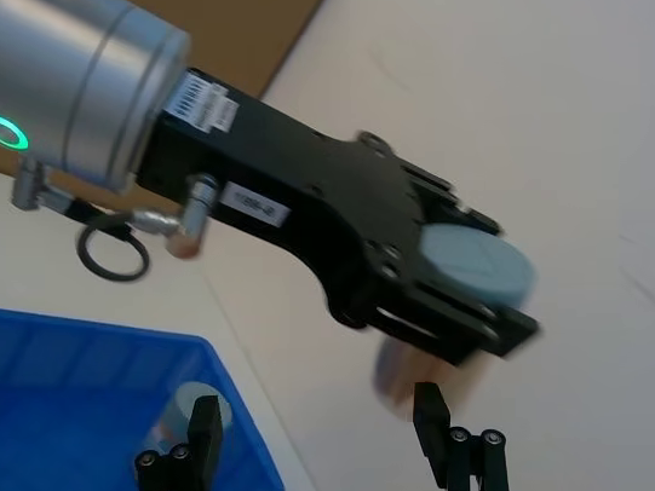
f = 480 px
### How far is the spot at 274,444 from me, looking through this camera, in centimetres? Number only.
52.3

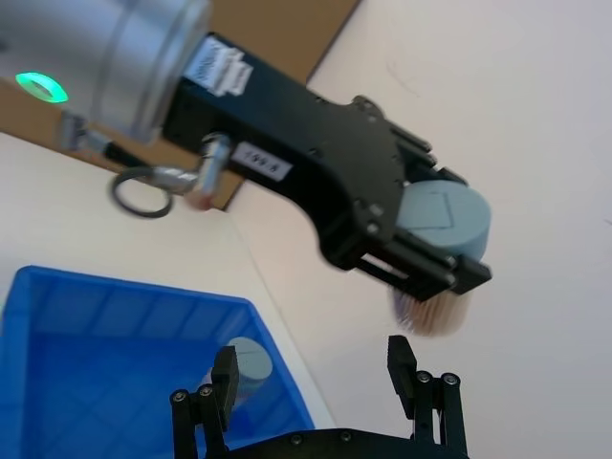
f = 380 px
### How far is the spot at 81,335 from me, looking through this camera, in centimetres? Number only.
36.6

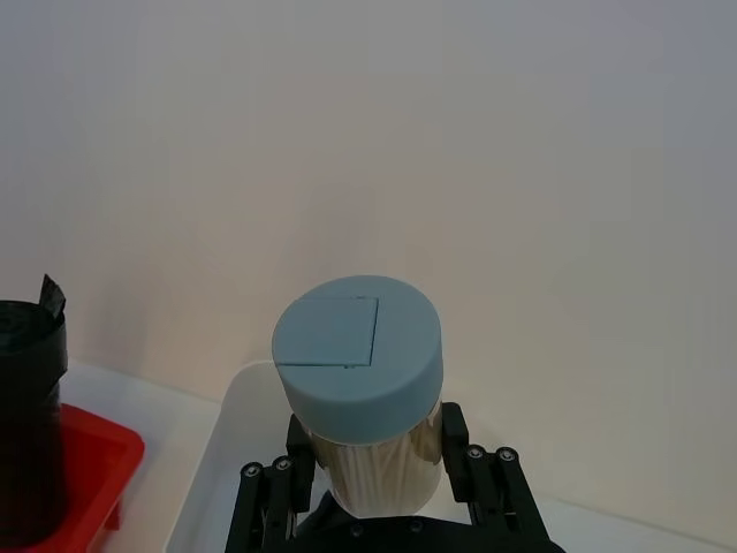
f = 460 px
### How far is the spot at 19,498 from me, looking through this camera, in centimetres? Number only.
24.5

